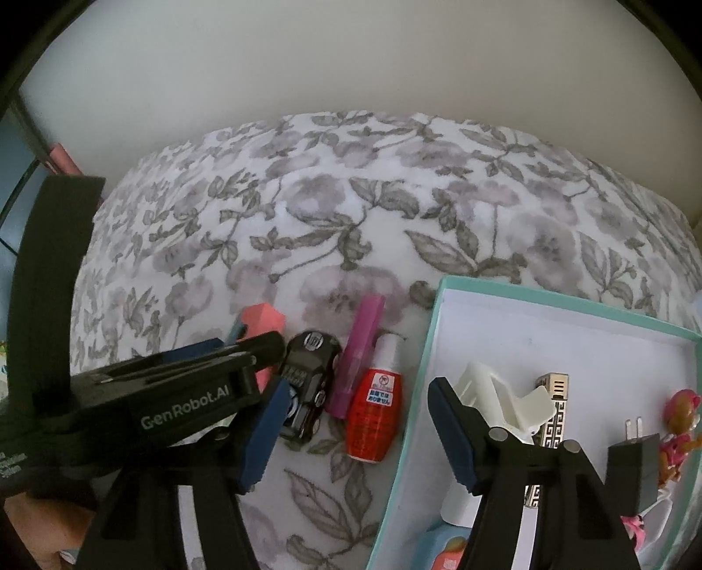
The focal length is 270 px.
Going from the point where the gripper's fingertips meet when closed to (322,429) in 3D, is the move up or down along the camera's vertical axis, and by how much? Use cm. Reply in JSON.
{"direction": "down", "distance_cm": 4.0}

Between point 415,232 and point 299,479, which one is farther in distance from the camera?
point 415,232

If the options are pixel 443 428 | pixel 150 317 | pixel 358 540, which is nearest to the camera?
pixel 443 428

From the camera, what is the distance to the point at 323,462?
150 mm

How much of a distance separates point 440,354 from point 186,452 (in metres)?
0.145

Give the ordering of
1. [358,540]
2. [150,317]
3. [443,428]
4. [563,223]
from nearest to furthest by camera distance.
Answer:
1. [443,428]
2. [358,540]
3. [563,223]
4. [150,317]

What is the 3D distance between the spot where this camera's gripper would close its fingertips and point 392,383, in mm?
27

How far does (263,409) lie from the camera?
0.288ft

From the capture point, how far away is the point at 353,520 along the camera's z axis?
5.13 inches

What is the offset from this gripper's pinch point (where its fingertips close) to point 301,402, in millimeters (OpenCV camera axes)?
(-32, 17, 17)

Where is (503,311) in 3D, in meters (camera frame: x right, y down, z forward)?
(0.098, 0.001, 0.162)

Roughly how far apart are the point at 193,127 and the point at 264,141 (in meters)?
0.304

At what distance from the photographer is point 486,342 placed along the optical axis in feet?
0.520

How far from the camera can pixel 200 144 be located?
39.3cm

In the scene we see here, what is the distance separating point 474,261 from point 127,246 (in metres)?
0.468

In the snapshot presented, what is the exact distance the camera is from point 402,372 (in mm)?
165

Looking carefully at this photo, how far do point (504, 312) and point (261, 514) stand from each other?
0.217m

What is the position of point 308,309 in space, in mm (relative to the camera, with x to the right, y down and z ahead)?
(-34, 1, 195)

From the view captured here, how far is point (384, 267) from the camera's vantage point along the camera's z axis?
0.197m

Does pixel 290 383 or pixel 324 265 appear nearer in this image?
pixel 290 383

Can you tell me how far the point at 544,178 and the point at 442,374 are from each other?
236 mm

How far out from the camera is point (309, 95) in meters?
0.332

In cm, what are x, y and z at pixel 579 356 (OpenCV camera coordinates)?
(15.6, 3.3, 13.9)

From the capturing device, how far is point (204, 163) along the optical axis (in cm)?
34.2

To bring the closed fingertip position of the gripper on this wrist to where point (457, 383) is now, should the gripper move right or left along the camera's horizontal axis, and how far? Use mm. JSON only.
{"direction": "right", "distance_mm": 56}

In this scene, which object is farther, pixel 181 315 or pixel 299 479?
pixel 181 315

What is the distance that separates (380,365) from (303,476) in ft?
0.294
